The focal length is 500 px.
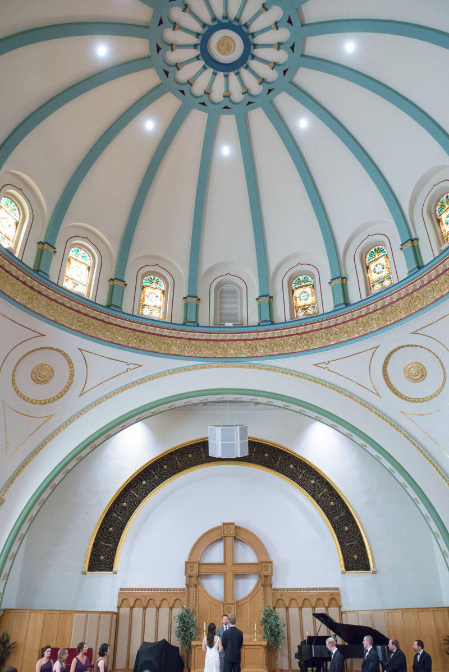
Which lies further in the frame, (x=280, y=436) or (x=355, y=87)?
(x=280, y=436)

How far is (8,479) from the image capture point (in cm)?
1006

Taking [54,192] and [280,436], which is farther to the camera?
[280,436]

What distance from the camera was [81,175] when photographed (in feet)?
38.2

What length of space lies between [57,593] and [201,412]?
19.0 ft

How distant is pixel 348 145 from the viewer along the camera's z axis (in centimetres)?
1159

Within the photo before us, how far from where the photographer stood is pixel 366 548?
42.3 ft

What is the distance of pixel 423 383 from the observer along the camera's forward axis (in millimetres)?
10477

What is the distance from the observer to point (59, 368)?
10.9m

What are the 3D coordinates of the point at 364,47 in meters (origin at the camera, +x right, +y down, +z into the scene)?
(2.88, -5.95, 10.23)

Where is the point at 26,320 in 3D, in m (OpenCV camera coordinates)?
(-4.10, -0.32, 10.27)

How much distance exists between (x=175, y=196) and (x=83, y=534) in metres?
9.16

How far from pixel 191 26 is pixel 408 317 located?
770cm

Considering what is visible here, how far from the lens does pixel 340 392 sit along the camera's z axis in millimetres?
11320

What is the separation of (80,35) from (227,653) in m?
11.4

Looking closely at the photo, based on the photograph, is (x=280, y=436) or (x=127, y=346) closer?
(x=127, y=346)

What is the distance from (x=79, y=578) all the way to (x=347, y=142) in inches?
495

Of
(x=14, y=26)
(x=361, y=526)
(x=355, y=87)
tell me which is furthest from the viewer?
(x=361, y=526)

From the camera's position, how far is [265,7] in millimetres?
10180

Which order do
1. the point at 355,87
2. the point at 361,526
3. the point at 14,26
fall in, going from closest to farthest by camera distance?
the point at 14,26 → the point at 355,87 → the point at 361,526

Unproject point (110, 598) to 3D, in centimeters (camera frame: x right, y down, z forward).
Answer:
(-291, 669, 1266)

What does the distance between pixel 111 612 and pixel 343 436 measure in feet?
24.6

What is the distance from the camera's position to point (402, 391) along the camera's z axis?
10.7 metres
